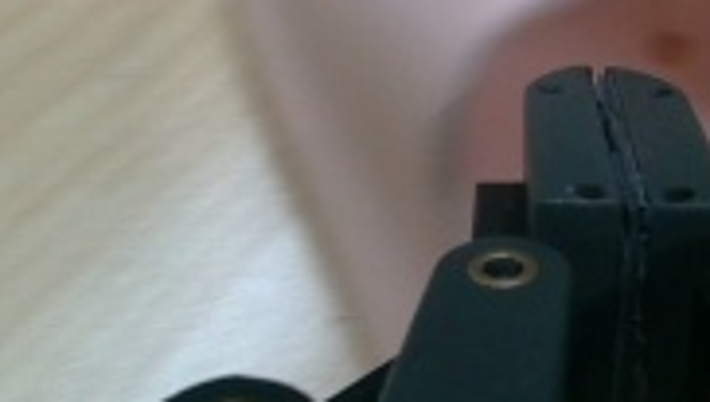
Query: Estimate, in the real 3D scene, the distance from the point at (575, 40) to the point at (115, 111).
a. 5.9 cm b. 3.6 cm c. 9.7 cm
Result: c. 9.7 cm
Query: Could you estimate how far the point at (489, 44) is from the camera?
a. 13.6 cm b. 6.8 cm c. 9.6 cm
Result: c. 9.6 cm
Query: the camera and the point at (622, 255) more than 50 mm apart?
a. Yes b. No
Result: a. Yes
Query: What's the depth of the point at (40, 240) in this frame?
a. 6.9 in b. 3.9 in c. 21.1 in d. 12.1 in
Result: a. 6.9 in
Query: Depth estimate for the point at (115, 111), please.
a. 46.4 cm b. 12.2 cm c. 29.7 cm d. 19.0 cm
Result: d. 19.0 cm
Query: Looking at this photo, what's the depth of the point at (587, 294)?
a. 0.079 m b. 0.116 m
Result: a. 0.079 m
